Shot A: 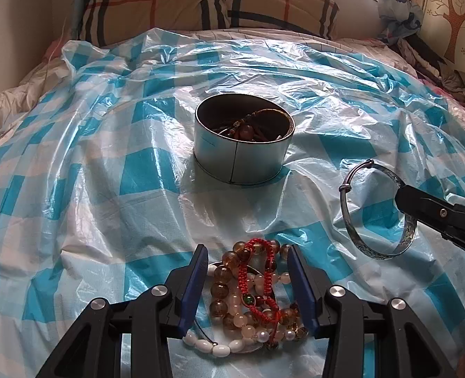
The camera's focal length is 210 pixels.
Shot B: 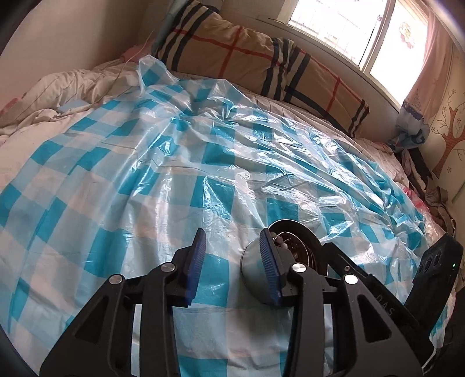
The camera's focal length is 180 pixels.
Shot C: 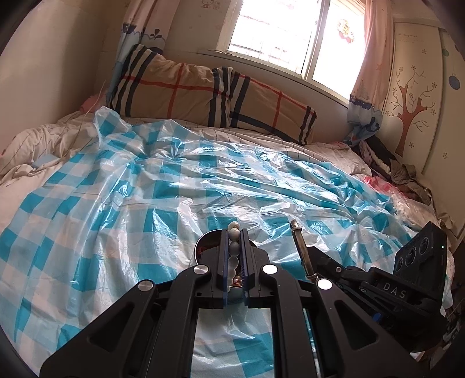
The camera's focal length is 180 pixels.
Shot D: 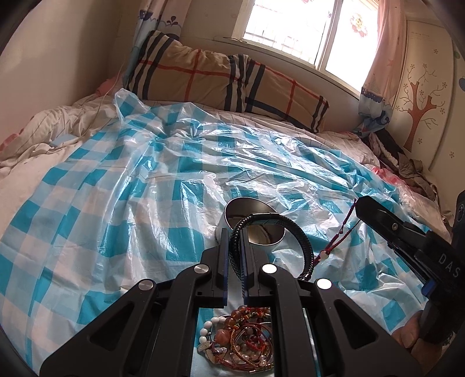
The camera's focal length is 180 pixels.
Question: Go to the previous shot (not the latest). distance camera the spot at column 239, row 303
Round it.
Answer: 8 inches.

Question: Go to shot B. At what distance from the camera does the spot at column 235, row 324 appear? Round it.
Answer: 6 inches.

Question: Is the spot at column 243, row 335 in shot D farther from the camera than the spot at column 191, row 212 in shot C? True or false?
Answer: False.

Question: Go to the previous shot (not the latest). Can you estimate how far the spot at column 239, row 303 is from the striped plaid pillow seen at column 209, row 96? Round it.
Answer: 34 inches.

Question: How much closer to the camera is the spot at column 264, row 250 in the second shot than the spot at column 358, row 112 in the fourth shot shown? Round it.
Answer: 40 inches.

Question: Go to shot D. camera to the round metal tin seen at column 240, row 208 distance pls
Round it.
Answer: 12 inches.

